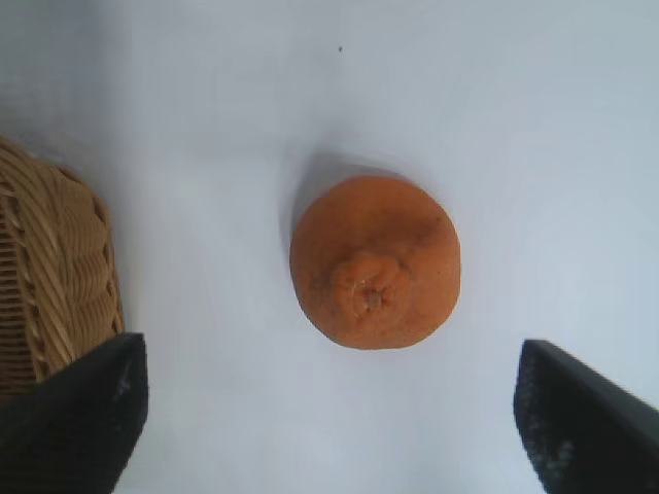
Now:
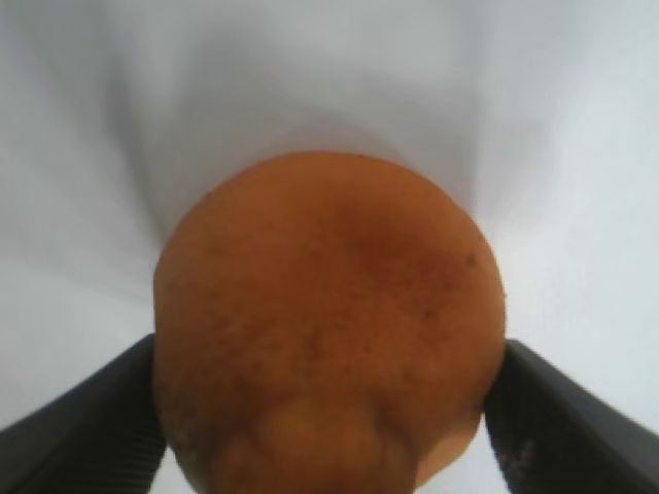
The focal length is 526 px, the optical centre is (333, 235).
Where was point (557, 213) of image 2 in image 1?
[485, 207]
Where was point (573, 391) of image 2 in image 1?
on the gripper
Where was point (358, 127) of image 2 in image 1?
[390, 164]
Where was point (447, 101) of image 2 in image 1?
[430, 153]
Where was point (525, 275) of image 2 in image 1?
[473, 241]
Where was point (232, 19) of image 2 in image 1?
[338, 117]
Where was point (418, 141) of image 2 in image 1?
[418, 171]
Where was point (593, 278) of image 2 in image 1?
[508, 243]
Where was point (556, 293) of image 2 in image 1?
[490, 252]
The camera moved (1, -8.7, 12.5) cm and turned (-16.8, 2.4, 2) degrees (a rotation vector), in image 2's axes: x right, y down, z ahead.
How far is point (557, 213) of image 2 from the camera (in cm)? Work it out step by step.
In image 1: (485, 207)
Lens distortion: small
With the camera's turn undone = (485, 207) rotated by (16.8, -2.4, -2) degrees = (466, 41)
Shift in y = 41 - 213 = -172 px
Pixels from centre = 41 - 235 = -194 px
Depth = (focal length · move down - pixels from centre · move ahead) / shift = (526 · (-8.7) - (-194) · 12.5) / (-172) = (-4576.2 - (-2425)) / (-172) = -2151.2 / (-172) = 12.5 cm
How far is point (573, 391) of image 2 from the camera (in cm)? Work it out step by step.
In image 1: it moves with the camera, so can't triangulate
Depth ≈ 9.5 cm
